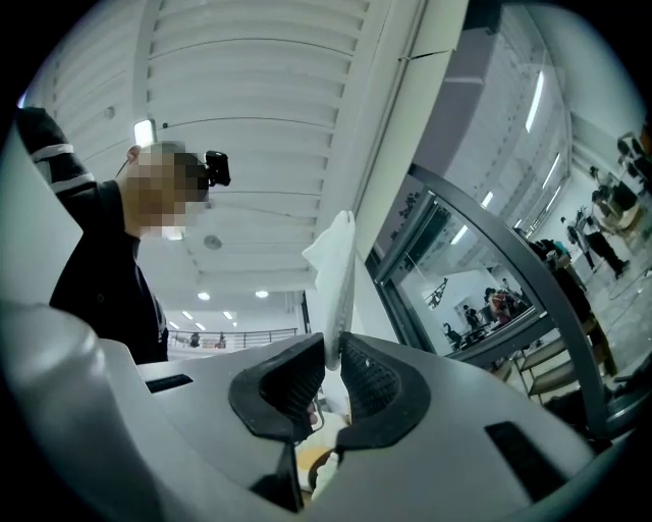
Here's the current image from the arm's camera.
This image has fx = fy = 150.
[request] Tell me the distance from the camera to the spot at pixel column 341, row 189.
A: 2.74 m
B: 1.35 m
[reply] B
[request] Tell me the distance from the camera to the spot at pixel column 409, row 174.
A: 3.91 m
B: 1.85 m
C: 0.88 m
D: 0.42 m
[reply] C
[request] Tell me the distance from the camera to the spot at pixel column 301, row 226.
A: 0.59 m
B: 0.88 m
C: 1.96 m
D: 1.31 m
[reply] C
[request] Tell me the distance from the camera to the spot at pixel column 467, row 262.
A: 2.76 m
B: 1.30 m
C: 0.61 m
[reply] C
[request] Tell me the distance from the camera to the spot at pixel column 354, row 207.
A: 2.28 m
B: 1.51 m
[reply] B
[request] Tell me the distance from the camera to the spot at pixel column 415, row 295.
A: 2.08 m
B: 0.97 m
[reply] B
